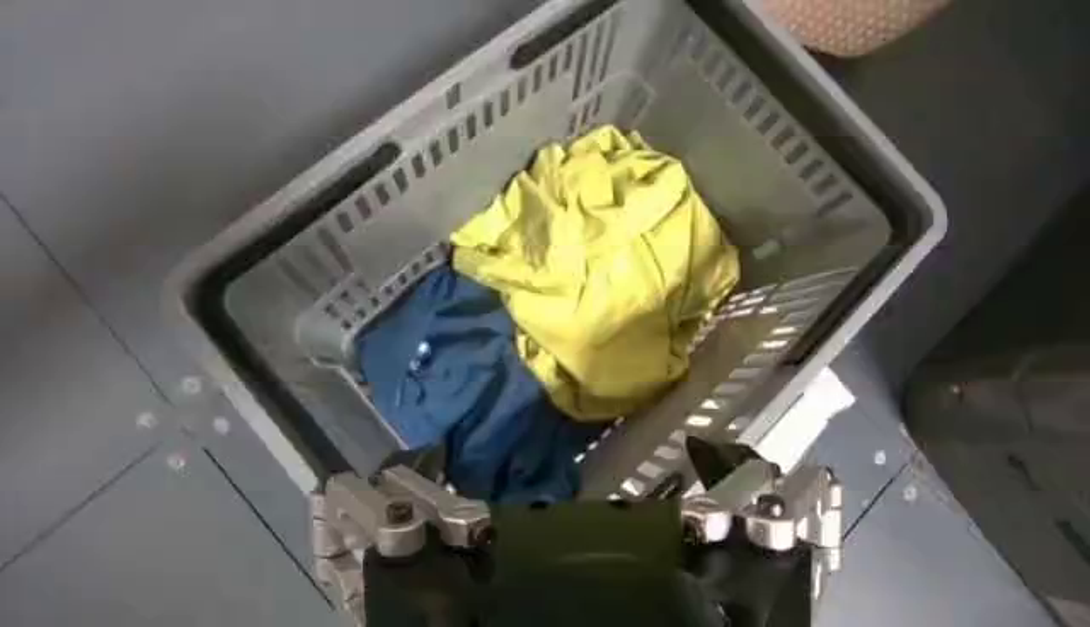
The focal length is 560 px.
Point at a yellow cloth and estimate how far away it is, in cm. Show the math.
Location: (603, 253)
Edge pixels: (532, 167), (682, 371)
Size in the image = sqrt((682 - 532)**2 + (371 - 167)**2) = 253 px
Actual size ~ 22.2 cm
Distance from the camera = focal length * actual size / size in the image = 560 * 22.2 / 253 = 49.1 cm
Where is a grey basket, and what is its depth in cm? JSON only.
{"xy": [678, 70], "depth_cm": 47.2}
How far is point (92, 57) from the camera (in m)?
0.591
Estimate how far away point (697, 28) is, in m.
0.433
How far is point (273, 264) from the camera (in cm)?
34.8
